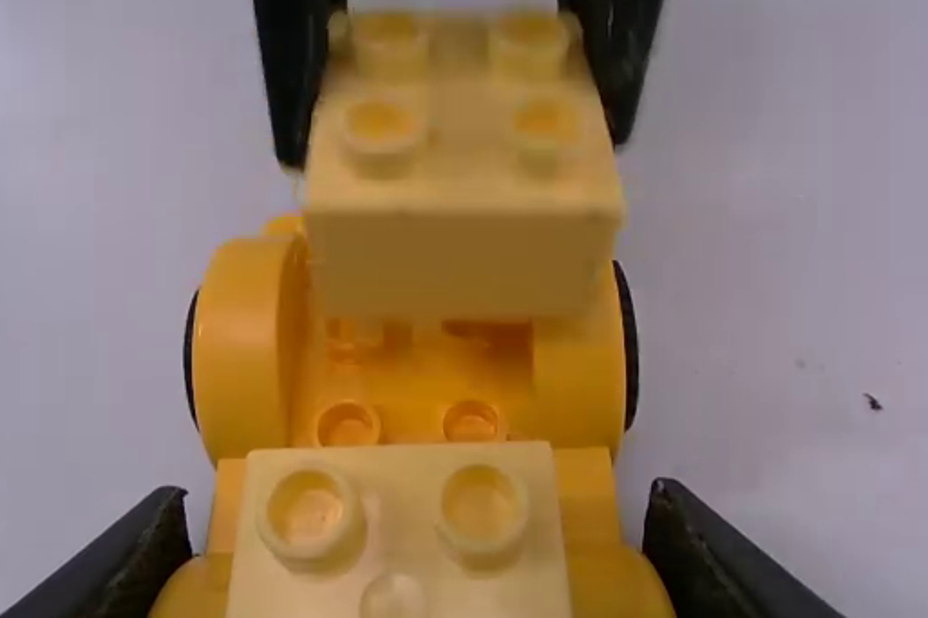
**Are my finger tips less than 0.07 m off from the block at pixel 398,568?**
Yes.

